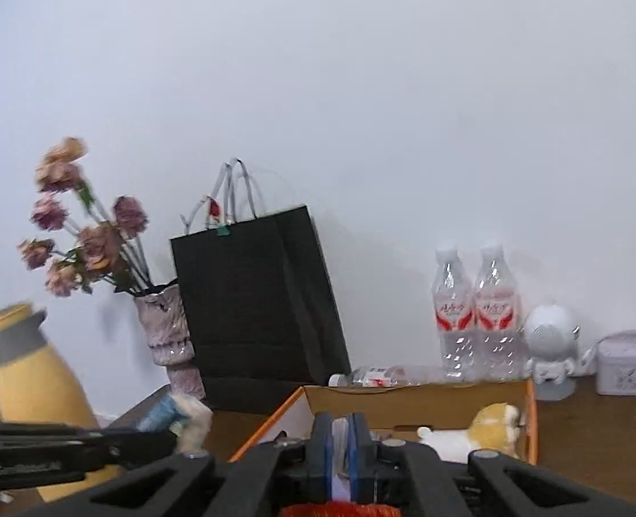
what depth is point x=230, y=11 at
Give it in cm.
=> 69.4 cm
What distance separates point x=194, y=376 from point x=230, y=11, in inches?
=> 27.9 in
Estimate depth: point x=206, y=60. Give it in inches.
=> 29.0 in
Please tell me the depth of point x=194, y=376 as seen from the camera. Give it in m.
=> 0.795 m
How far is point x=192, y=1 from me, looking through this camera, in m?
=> 0.723 m
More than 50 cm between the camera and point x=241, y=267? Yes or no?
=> yes
